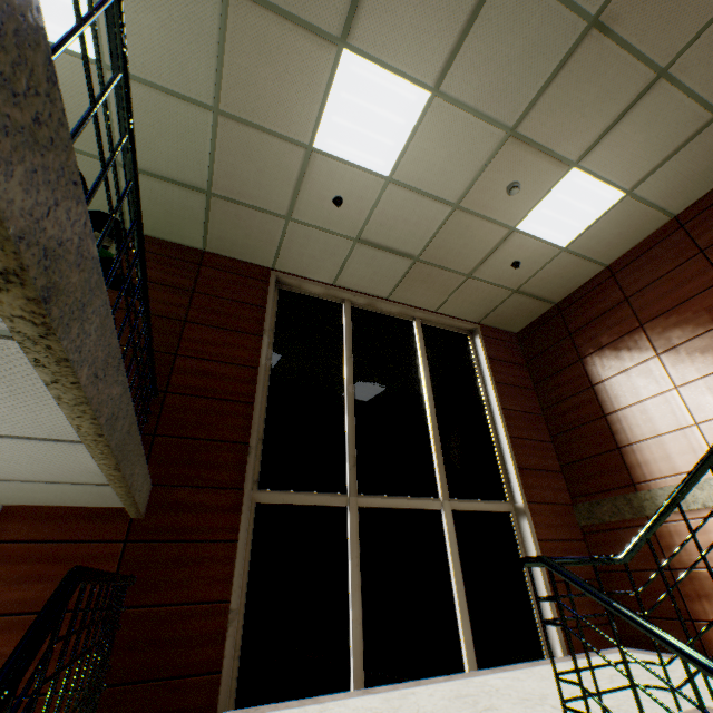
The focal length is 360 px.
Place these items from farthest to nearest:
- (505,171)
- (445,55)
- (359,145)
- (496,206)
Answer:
(496,206) → (505,171) → (359,145) → (445,55)

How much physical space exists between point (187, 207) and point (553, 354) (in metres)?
6.30

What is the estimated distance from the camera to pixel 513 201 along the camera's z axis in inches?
185

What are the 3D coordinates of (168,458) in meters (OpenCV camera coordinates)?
(-1.95, 1.06, 3.71)

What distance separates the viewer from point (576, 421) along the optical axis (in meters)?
5.80

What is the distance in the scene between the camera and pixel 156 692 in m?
2.85

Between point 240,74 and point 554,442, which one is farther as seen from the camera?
point 554,442

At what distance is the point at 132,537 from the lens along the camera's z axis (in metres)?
3.27

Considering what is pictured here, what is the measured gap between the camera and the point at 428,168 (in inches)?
168

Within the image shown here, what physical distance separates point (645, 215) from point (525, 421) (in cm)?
348

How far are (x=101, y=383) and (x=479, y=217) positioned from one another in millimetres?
4873

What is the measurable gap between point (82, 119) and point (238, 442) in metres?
3.38

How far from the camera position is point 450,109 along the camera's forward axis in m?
3.74

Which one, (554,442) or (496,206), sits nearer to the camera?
(496,206)

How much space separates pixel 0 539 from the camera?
293cm

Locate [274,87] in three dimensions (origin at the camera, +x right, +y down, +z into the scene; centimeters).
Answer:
(-81, -265, 352)

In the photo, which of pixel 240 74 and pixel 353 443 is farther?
pixel 353 443

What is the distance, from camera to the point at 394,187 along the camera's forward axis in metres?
4.47

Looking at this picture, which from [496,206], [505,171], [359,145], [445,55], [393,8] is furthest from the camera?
[496,206]

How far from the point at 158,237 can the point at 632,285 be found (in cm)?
697

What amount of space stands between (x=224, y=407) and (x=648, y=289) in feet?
19.9

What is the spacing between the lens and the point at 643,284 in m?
5.23

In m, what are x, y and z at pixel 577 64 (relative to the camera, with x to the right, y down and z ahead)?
(2.13, -2.82, 3.44)
